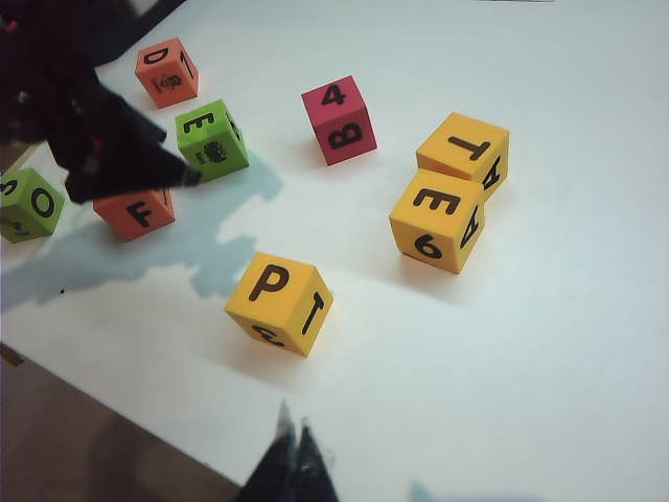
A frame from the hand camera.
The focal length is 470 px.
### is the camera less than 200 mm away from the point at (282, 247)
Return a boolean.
false

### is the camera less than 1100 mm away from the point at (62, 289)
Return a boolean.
true

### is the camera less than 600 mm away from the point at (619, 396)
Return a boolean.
true

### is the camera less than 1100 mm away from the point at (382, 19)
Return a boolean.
true

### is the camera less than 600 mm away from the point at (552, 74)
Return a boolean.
true

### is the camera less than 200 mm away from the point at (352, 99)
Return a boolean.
false

